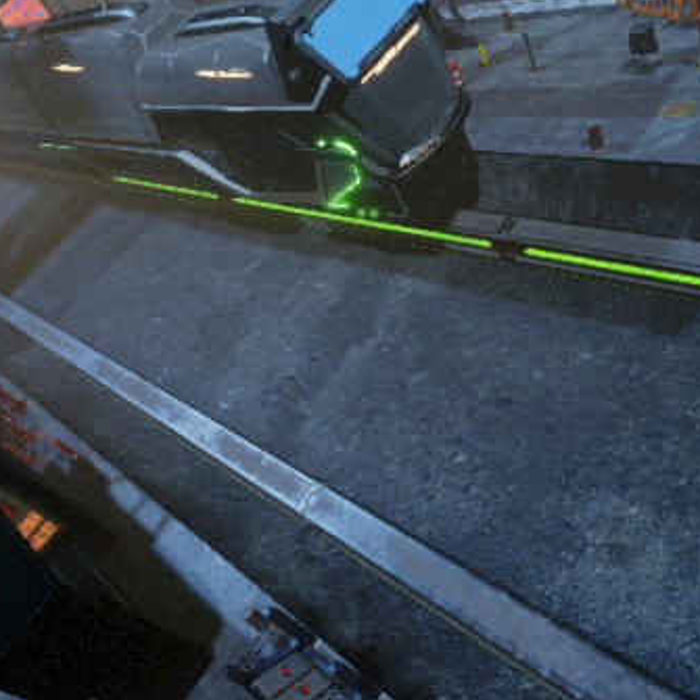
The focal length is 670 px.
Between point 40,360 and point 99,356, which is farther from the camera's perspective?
point 40,360

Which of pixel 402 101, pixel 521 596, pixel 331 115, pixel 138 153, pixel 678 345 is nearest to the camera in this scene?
pixel 521 596

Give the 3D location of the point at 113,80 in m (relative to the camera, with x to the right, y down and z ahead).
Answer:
(-6.44, -7.34, 17.65)

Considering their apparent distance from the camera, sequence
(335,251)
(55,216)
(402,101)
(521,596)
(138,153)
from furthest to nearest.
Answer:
(55,216), (138,153), (335,251), (402,101), (521,596)

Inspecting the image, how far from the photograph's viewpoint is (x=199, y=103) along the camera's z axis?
14.6 meters

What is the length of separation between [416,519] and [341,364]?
13.3 feet

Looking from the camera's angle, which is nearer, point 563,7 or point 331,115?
point 331,115

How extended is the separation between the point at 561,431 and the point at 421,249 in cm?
587

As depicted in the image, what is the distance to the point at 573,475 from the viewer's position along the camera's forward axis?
34.7 feet

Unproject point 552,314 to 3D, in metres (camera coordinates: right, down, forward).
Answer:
(3.74, -0.67, 12.66)

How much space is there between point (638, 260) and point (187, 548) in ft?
30.1

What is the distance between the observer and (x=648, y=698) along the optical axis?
25.7 ft

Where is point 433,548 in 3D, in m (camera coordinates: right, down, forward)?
(1.20, 2.90, 9.98)

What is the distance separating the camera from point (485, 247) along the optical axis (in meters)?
14.2

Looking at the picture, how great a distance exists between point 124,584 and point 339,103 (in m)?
9.30

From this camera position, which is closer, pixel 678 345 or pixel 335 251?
pixel 678 345

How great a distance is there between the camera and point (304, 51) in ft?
36.4

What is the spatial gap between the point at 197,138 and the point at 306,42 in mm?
5910

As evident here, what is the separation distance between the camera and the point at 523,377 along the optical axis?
1208cm

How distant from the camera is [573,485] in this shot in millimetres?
10477

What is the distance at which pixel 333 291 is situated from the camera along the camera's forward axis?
51.7ft

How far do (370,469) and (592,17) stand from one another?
1222 cm

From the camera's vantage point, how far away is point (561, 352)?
12075mm
